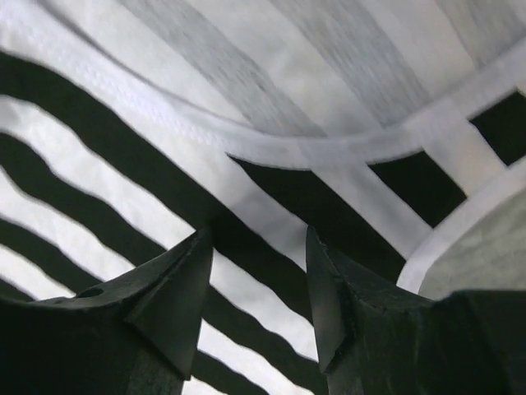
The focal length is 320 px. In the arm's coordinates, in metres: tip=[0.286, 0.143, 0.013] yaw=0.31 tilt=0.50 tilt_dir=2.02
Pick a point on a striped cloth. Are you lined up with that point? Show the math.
Striped cloth: at (370, 123)
Spot straight below the gripper: (258, 231)
Offset right in the picture ≈ 0.047 m
Offset up in the picture ≈ 0.050 m
Picture right, in the arm's axes = (cos(yaw), sin(yaw)) = (cos(0.31), sin(0.31)) = (0.952, 0.305)
Picture up, in the arm's axes = (-sin(yaw), cos(yaw)) = (-0.305, 0.952)
Move = offset right × picture right + offset up × picture up = 0.047 × (0.952, 0.305) + 0.050 × (-0.305, 0.952) = (0.029, 0.062) m
New position = tip + move = (0.286, 0.143) + (0.029, 0.062) = (0.315, 0.205) m
Distance to move = √(0.029² + 0.062²) = 0.068 m
Lined up (within 0.02 m)? 0.068 ≥ 0.02, so no
